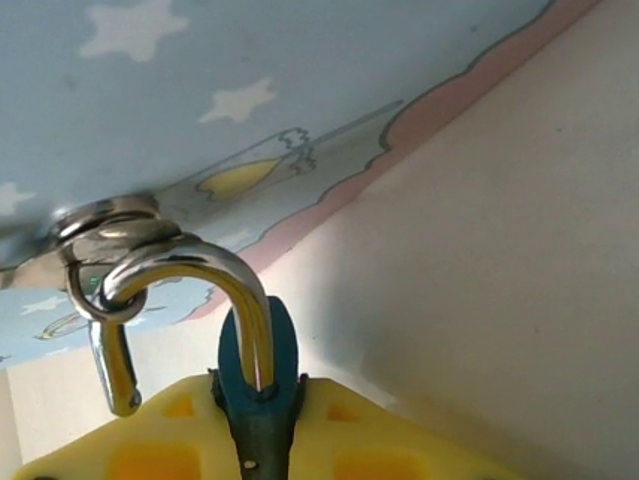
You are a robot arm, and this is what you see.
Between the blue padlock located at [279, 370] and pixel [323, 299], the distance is 2.5 centimeters.
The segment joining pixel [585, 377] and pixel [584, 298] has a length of 0.9 centimeters.
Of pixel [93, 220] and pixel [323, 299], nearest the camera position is pixel [93, 220].
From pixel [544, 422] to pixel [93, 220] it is 5.8 centimeters.
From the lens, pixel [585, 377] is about 6.8 centimeters away.
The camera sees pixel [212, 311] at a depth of 14.4 centimeters.
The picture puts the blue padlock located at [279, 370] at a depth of 8.3 centimeters.
